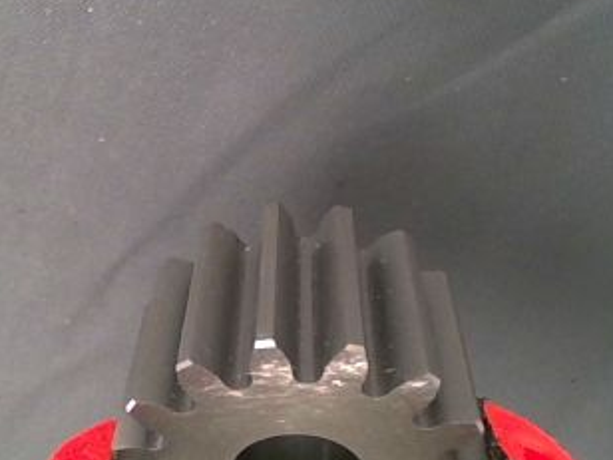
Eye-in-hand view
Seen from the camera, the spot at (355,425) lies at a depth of 8.1 cm.
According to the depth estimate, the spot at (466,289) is 19.4 cm from the camera.
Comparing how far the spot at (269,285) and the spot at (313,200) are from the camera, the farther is the spot at (313,200).
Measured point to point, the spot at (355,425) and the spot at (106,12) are 11.2 cm apart.
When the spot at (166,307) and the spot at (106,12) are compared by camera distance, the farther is the spot at (106,12).
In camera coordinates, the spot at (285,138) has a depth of 17.3 cm.
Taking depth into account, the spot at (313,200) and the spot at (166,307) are 9.5 cm apart.
